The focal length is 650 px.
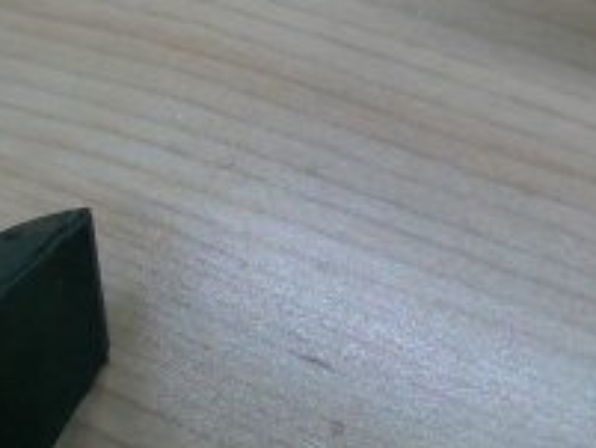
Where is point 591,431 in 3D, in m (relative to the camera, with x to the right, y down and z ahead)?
(0.043, 0.030, 0.091)

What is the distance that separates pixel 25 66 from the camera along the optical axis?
0.408 feet

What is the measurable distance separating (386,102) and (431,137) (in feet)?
0.035

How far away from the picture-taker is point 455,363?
96mm

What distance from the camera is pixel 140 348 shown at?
102 mm

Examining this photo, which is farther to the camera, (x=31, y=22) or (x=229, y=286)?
(x=31, y=22)

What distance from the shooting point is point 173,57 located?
123 millimetres

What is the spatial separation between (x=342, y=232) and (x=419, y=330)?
0.79 inches

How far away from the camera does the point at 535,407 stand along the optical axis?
0.093 metres

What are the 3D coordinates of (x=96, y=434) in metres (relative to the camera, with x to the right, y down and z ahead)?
(-0.029, 0.030, 0.098)

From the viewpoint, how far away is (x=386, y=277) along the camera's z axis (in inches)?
4.04

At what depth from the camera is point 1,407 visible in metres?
0.068

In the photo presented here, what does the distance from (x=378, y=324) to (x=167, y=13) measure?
0.073 m

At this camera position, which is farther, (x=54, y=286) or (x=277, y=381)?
(x=277, y=381)

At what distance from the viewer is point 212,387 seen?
9.9cm

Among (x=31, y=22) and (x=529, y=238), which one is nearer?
(x=529, y=238)

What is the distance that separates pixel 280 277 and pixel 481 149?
4.1cm

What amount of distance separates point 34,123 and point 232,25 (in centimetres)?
4.1

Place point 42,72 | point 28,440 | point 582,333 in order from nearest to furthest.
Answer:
point 28,440, point 582,333, point 42,72

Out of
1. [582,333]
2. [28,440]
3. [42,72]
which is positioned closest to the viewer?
[28,440]

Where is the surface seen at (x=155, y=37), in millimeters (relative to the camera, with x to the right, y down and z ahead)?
(-27, -36, 125)

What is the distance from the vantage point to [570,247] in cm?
10.1

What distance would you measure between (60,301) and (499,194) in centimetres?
6.9
